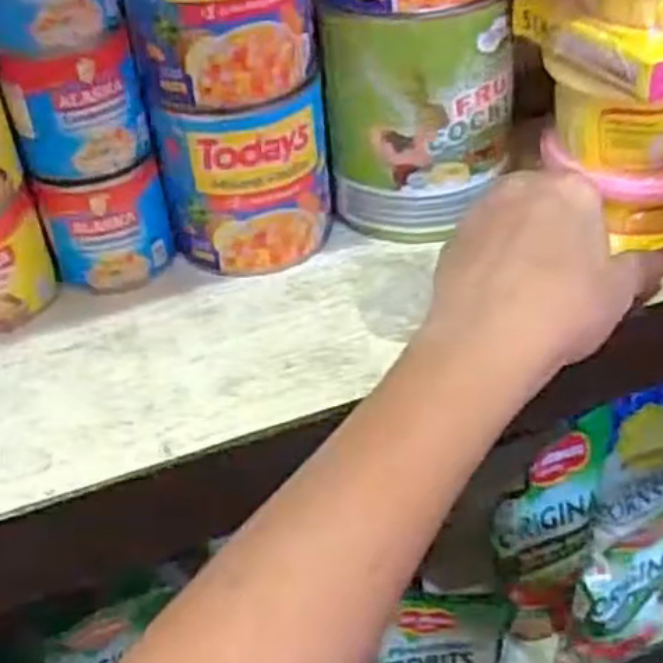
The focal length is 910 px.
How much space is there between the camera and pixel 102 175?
0.424 m

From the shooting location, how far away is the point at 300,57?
414 millimetres

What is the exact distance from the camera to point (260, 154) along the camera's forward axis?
422 mm

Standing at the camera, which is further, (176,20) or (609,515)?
(609,515)

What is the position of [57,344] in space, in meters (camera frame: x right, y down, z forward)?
(-0.132, 0.006, 0.434)

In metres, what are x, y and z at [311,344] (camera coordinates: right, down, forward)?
(-0.009, 0.006, 0.416)

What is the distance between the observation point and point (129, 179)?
435 mm

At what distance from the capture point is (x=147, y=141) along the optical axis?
437 mm

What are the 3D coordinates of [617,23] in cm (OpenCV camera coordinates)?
(11.3, -12.2, 36.5)

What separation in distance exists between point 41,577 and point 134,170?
0.194 metres

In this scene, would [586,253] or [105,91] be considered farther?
[105,91]

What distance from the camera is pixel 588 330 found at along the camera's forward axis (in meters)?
0.337

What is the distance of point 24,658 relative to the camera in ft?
1.165

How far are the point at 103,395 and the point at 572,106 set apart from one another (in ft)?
0.809

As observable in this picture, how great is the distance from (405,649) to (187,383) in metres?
0.246

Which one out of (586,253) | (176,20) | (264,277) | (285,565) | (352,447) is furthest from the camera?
(264,277)

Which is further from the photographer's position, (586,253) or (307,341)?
(307,341)

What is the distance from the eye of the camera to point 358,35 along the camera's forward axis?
0.412 meters

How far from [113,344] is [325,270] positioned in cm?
11.1

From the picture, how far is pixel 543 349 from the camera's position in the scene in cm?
32.2

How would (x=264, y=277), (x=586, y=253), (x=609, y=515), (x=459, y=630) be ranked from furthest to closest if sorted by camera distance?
1. (x=609, y=515)
2. (x=459, y=630)
3. (x=264, y=277)
4. (x=586, y=253)

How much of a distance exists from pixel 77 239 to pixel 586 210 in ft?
0.781

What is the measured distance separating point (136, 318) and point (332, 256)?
105 millimetres
